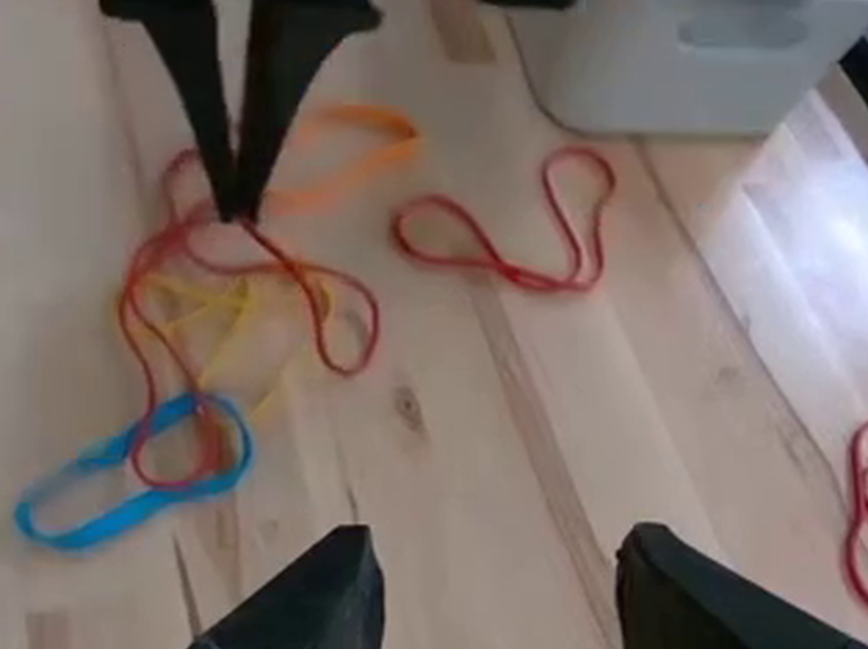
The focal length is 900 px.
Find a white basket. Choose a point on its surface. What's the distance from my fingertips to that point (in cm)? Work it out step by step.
Where the fingertips would meet: pixel (511, 572), depth ~ 10.9 cm
White basket: pixel (673, 56), depth ~ 35.4 cm
Forward = object depth - fingertip depth = 35.4 - 10.9 = 24.5 cm
Right of the fingertips ~ 8.8 cm
Down from the fingertips ~ -16.2 cm
Distance = sqrt(forward**2 + right**2 + down**2) = sqrt(24.5**2 + 8.8**2 + (-16.2)**2) = 30.7 cm
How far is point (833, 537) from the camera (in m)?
0.316
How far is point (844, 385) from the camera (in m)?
0.351
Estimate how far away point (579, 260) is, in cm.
35.4
